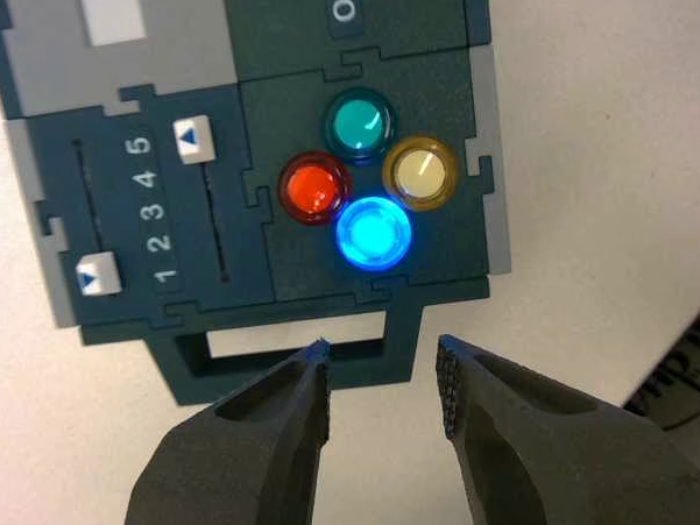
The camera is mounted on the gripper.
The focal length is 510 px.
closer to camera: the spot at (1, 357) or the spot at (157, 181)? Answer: spot at (157, 181)
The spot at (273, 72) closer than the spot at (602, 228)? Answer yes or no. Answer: Yes
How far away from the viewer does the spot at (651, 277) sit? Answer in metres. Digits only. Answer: 0.318
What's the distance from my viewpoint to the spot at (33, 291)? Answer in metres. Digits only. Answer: 0.340
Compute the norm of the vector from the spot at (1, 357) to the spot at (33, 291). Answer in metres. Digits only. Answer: 0.057
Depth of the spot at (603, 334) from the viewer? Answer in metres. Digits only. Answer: 0.326
